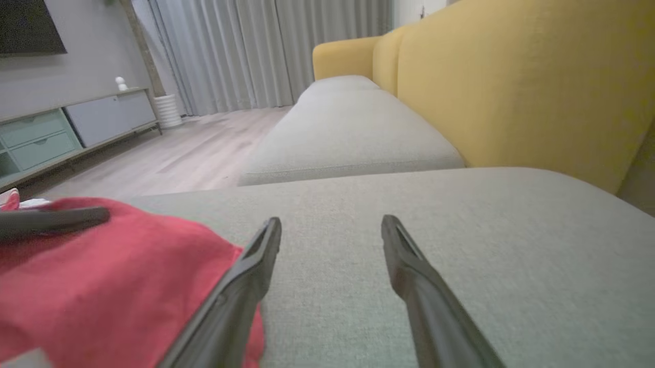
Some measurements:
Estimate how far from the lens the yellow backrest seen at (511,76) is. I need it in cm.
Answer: 45.2 centimetres or so.
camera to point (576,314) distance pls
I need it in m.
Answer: Point (576,314) sits about 0.172 metres away.
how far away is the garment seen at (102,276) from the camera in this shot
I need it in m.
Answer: Estimated at 0.126 metres.
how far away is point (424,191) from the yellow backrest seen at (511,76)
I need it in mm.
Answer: About 322 millimetres, straight-line.
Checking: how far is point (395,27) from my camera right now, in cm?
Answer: The depth is 291.3 centimetres.
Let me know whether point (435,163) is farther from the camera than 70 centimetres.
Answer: No.
